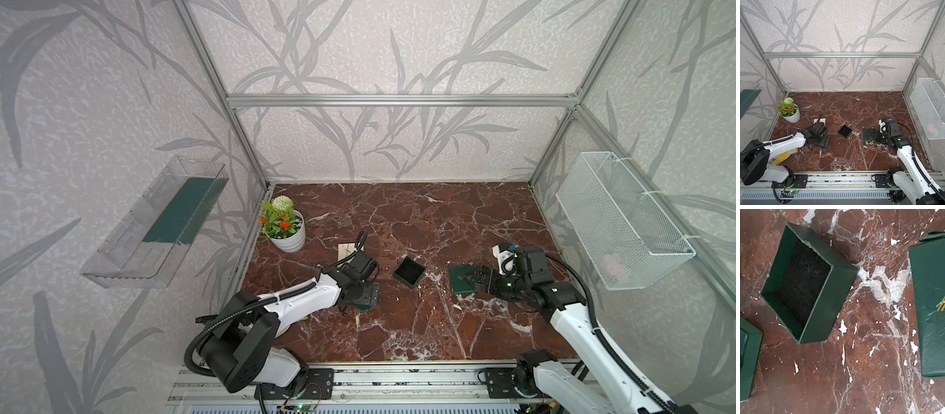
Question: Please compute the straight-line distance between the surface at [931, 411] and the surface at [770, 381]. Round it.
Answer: Measured point to point, the surface at [931, 411] and the surface at [770, 381] are 9 inches apart.

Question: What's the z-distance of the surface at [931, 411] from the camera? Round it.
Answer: The z-distance from the camera to the surface at [931, 411] is 9 inches.

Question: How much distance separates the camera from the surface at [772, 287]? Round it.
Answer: The surface at [772, 287] sits 13 inches from the camera.

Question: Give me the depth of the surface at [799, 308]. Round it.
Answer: From the viewpoint of this photo, the surface at [799, 308] is 12 inches away.

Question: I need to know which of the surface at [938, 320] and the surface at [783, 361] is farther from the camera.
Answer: Between the surface at [783, 361] and the surface at [938, 320], the one that lies farther from the camera is the surface at [783, 361].

